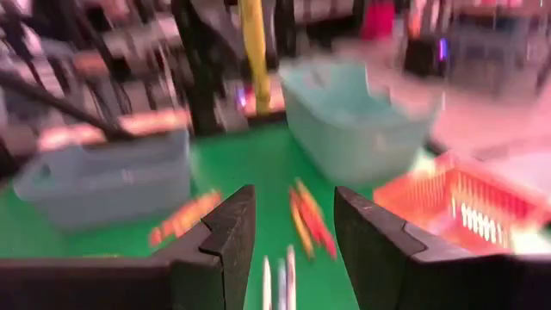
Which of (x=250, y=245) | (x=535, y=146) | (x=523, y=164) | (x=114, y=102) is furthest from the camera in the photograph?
(x=535, y=146)

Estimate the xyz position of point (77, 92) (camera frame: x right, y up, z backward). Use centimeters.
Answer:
(-110.6, 33.8, -155.9)

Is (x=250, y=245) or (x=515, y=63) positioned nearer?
(x=250, y=245)

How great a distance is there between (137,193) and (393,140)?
1.130 feet

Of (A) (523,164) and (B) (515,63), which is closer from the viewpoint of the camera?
(A) (523,164)

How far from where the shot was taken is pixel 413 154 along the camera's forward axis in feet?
1.346

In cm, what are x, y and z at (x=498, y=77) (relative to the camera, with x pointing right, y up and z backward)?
(234.3, 79.0, -289.2)

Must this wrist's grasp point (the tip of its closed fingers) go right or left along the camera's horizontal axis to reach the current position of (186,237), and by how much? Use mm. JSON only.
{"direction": "left", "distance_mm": 31}

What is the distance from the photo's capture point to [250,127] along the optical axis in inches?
23.62

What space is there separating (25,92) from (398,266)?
0.694 m

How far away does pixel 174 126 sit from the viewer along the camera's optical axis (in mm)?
633

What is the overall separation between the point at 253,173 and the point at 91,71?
4.971ft

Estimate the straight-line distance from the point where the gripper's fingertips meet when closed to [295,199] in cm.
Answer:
30.2

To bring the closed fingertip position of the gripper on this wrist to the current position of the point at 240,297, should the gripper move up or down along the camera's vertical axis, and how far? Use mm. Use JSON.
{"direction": "down", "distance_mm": 22}

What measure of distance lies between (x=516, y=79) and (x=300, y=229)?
3.635 metres

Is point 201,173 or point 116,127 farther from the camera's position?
point 116,127

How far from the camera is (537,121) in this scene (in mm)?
2334

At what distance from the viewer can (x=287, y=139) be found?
1.860 ft

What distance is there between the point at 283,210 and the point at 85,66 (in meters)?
1.619

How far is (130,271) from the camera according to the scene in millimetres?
34

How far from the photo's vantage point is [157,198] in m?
0.374

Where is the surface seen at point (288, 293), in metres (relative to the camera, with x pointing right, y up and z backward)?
(0.015, -0.141, -0.280)

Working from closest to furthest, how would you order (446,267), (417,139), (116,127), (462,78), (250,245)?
(446,267), (250,245), (417,139), (116,127), (462,78)

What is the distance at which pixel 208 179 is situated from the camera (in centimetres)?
46.7

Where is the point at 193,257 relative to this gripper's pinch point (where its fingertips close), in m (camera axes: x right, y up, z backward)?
(-0.027, -0.003, 0.052)

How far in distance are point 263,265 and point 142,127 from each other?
1.554 feet

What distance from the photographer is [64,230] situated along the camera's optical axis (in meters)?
0.369
